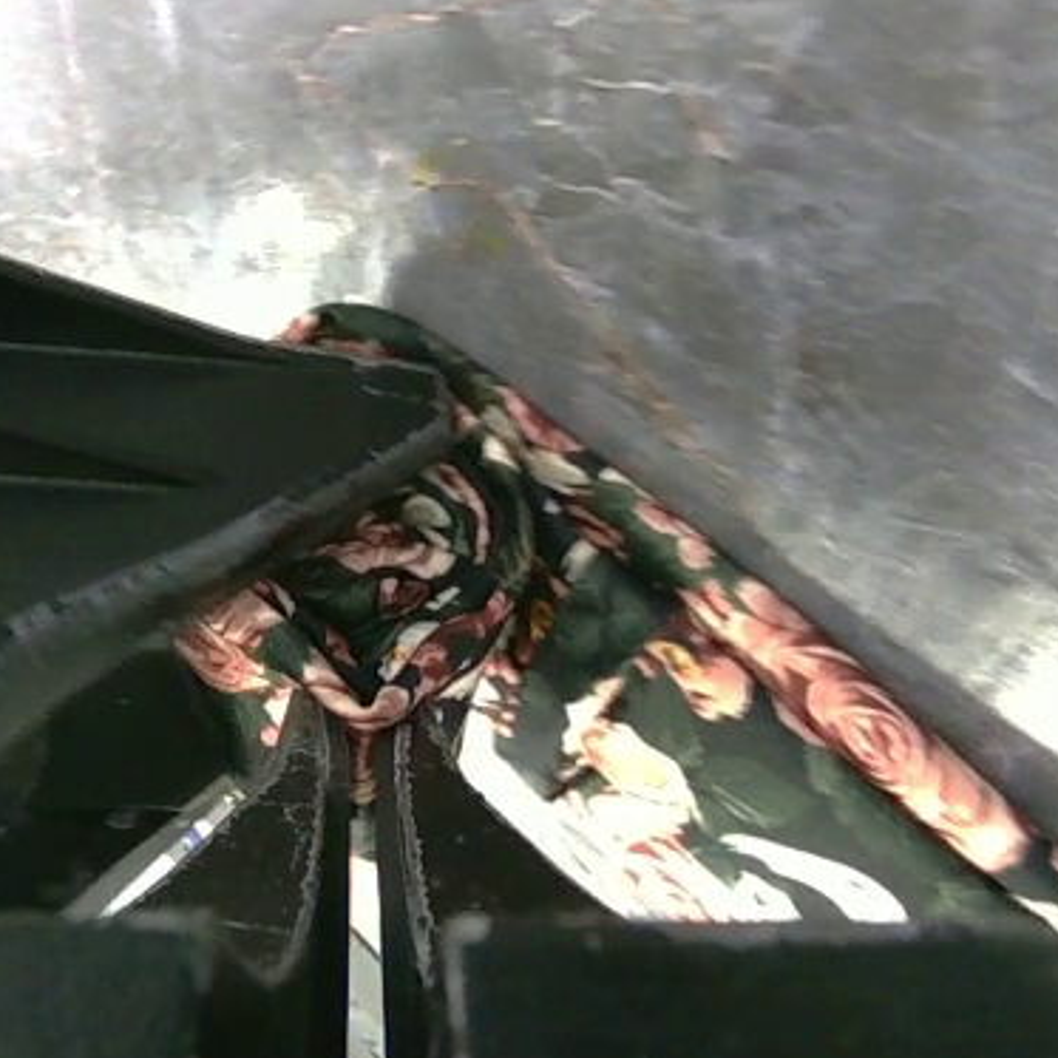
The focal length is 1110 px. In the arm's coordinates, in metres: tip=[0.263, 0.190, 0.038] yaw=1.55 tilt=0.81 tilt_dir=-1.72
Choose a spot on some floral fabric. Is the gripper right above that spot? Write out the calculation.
Floral fabric: pixel (636, 699)
Going straight down, the gripper lands at: (469, 638)
Offset right in the picture ≈ 0.026 m
Offset up in the picture ≈ 0.006 m (measured parallel to the ground, though from here the point appears below the landing spot)
Picture right, in the arm's axes = (cos(yaw), sin(yaw)) = (cos(1.55), sin(1.55)) = (0.021, 1.000)
Picture up, in the arm's axes = (-sin(yaw), cos(yaw)) = (-1.000, 0.021)
Move = offset right × picture right + offset up × picture up = 0.026 × (0.021, 1.000) + 0.006 × (-1.000, 0.021) = (-0.005, 0.026) m
New position = tip + move = (0.263, 0.190) + (-0.005, 0.026) = (0.258, 0.216) m
Length of the move = √((-0.005)² + 0.026²) = 0.026 m
Lined up (within 0.02 m)? 0.026 ≥ 0.02, so no
